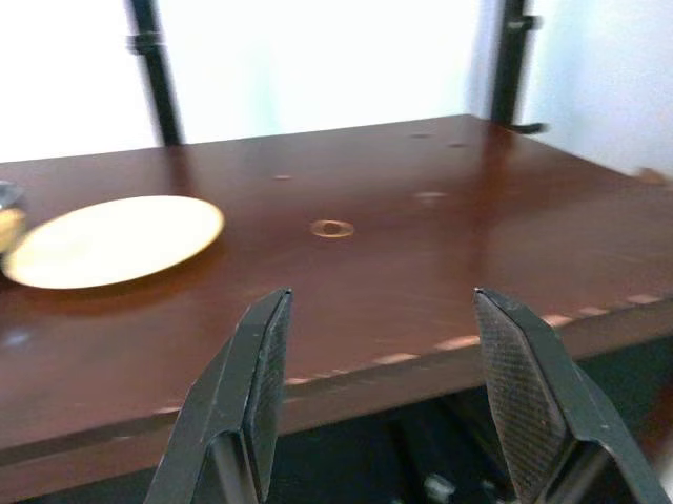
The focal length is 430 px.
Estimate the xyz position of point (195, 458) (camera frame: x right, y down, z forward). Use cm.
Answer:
(-2.1, 3.1, 6.2)

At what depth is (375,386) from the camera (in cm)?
27.3

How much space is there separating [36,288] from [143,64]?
494 mm

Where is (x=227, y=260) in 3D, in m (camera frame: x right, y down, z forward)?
(-0.099, 0.014, 0.390)

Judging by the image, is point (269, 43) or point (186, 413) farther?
point (269, 43)

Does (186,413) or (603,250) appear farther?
(603,250)

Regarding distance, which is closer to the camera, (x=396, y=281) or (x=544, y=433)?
(x=544, y=433)

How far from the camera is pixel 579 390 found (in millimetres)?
70

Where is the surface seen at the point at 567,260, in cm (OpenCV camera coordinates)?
(20.3, 1.4, 36.9)

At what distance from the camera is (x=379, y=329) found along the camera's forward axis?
298mm

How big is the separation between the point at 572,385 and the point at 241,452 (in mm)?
55

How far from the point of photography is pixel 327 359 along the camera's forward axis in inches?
10.73

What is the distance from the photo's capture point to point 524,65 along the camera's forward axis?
87.1cm

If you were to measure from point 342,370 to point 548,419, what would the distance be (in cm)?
20.2

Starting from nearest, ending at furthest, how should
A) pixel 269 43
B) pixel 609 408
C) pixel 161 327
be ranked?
pixel 609 408 → pixel 161 327 → pixel 269 43

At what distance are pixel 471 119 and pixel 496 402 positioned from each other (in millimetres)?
815

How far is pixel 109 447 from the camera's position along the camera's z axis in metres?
0.234

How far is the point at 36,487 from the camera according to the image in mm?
230

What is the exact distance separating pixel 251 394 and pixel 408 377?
22.1 centimetres

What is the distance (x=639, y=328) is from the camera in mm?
320

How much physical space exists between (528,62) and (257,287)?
2.651 feet

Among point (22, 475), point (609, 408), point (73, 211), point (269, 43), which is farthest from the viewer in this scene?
point (269, 43)

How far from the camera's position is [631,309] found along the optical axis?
0.313 metres
